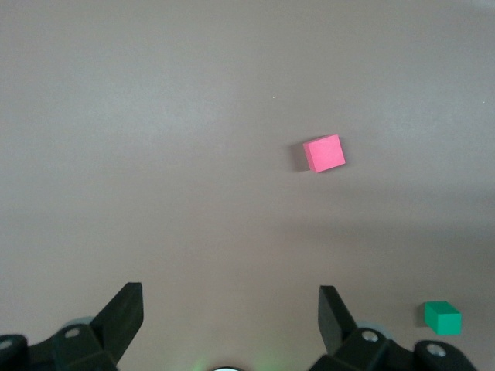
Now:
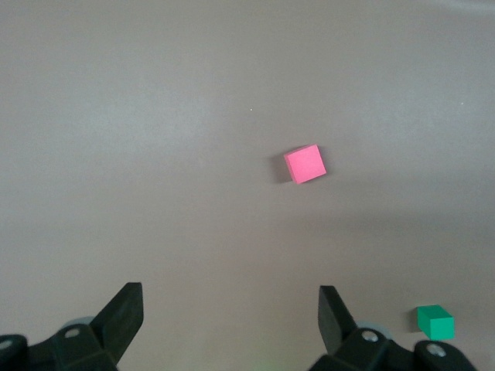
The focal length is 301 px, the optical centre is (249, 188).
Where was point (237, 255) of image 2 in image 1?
[251, 241]
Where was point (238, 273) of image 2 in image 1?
[250, 259]
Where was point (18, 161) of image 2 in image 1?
[40, 135]
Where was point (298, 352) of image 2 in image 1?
[304, 340]
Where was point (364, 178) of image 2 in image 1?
[381, 172]
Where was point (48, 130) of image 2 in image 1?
[71, 106]
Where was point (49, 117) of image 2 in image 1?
[74, 93]
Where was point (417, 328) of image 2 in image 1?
[423, 324]
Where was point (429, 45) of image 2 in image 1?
[455, 42]
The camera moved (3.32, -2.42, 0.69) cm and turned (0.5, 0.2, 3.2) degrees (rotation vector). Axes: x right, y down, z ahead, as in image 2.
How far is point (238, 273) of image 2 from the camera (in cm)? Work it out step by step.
Match in image 1: (250, 259)
Lens distortion: small
Without the rotation = (250, 259) rotated by (-0.5, -0.2, -3.2) degrees = (253, 262)
Shift in x = 253 - 238 = 15 px
Pixels from centre = 253 - 249 = 4 px
Depth = (focal length * move right - pixels from centre * move ahead) / shift = (301 * 3.32 - 4 * 0.69) / 15 = (999.32 - 2.76) / 15 = 996.56 / 15 = 66.4 cm
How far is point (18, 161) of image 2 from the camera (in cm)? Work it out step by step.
Match in image 1: (40, 135)
Lens distortion: small
Without the rotation = (40, 135) rotated by (-0.5, -0.2, -3.2) degrees = (36, 149)
Shift in x = 36 - 18 = 18 px
Pixels from centre = 36 - 249 = -213 px
Depth = (focal length * move right - pixels from centre * move ahead) / shift = (301 * 3.32 - (-213) * 0.69) / 18 = (999.32 - (-146.97)) / 18 = 1146.29 / 18 = 63.7 cm
